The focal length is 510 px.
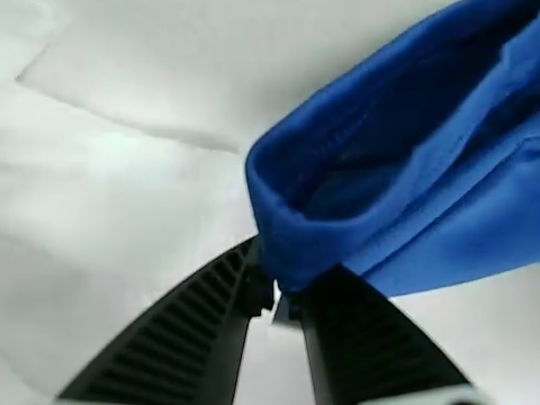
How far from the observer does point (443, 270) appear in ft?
0.678

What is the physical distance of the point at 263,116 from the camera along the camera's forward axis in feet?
0.692

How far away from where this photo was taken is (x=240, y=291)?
0.378ft

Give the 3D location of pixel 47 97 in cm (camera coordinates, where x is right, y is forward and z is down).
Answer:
(-9.2, 21.6, -4.4)

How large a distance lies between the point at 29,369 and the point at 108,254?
75 millimetres

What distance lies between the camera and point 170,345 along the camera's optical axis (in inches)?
3.77

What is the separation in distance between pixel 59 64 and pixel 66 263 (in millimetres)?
89

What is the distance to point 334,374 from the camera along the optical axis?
91 millimetres

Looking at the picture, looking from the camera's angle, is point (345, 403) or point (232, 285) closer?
point (345, 403)

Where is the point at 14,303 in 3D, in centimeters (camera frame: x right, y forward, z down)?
(-12.0, 25.1, 4.7)

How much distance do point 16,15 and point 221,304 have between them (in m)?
0.164

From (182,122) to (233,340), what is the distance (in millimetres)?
126

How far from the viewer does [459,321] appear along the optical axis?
0.764 feet

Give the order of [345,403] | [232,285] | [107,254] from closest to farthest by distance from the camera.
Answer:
[345,403]
[232,285]
[107,254]

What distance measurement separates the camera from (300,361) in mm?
248

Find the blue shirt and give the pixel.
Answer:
[416, 182]

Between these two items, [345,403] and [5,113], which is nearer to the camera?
[345,403]

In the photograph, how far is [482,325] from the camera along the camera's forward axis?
0.762ft
